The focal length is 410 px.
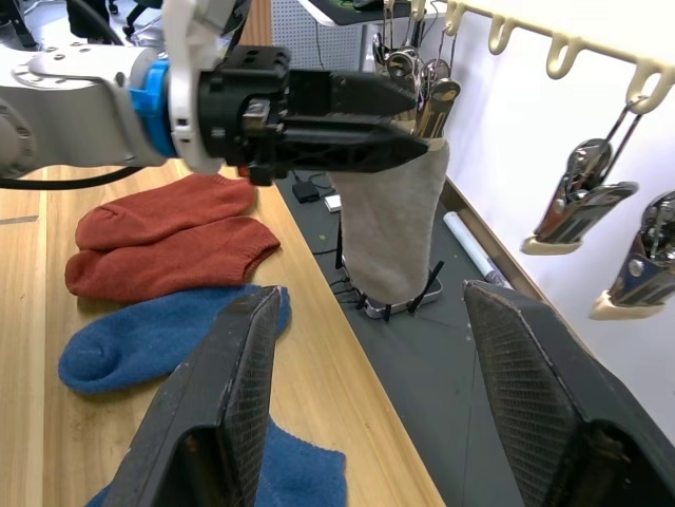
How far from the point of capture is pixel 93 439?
29.3cm

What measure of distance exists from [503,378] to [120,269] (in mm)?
378

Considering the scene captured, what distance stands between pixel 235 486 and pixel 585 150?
213 mm

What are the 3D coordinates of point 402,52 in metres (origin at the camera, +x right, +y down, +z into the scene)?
(0.040, -0.124, 0.251)

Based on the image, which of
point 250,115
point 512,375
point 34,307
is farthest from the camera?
point 34,307

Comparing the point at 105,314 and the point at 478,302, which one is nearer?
the point at 478,302

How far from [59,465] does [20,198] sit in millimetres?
319

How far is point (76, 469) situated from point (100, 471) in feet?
0.055

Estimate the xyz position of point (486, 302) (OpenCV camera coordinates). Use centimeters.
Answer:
(3.4, 1.1, 9.2)

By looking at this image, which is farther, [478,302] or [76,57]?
[76,57]

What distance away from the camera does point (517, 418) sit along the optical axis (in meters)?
0.074

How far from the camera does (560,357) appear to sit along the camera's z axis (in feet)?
0.217

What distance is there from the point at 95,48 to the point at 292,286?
24.9cm

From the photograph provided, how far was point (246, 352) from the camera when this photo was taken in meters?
0.071

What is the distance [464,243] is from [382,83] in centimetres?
109.9

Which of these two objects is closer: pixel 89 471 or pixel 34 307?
pixel 89 471

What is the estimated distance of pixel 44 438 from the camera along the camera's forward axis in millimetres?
290

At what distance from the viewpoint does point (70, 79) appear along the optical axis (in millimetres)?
197

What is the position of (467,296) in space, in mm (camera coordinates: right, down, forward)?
(34, 11, 106)

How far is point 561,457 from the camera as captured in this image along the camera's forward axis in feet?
0.201

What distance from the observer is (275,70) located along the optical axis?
199 millimetres

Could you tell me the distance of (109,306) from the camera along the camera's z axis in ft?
1.206

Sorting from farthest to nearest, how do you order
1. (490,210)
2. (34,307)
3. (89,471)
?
(490,210), (34,307), (89,471)
